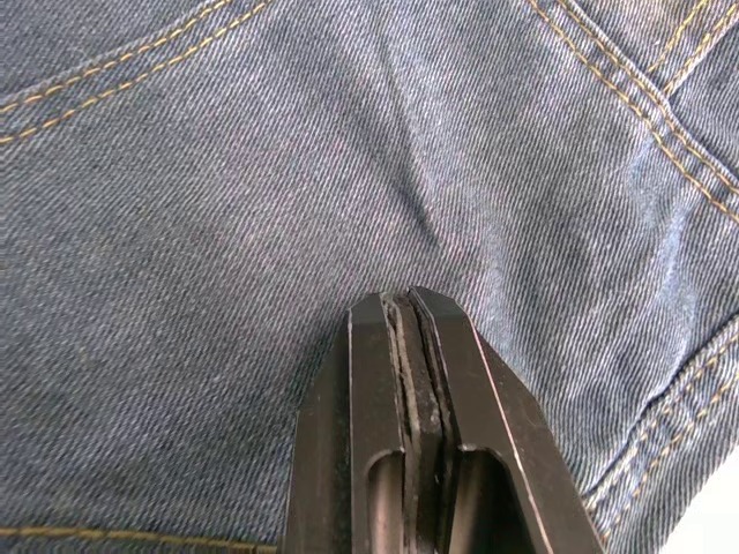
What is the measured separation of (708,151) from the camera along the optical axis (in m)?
0.11

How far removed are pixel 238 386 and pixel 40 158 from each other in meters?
0.06

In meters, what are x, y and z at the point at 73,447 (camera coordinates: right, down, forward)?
(-0.051, 0.031, 0.077)

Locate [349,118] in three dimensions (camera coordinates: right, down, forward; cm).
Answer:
(-0.4, -3.5, 10.4)

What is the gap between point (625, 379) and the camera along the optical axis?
95 millimetres

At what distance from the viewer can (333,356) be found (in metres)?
0.07

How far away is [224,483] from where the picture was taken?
0.265ft

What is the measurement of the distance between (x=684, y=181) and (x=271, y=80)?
0.10 meters

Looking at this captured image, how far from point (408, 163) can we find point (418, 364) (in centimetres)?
5.1

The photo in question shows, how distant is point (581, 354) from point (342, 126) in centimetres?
7.3

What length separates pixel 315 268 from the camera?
0.10 metres

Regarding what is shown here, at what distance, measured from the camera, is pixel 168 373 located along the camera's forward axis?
0.08 metres

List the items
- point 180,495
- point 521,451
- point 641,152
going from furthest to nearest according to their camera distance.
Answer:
point 641,152 → point 180,495 → point 521,451

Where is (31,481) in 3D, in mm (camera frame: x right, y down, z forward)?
(-56, 36, 74)

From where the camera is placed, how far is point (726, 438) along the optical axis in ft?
0.31

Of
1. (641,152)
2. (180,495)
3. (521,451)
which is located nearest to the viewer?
(521,451)

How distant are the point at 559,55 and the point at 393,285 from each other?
0.236ft

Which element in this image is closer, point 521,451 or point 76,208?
point 521,451

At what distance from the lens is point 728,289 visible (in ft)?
0.35

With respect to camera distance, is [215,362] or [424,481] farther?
[215,362]

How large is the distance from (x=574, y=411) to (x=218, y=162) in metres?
0.09

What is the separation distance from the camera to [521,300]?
10.0 centimetres

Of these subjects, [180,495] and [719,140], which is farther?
[719,140]
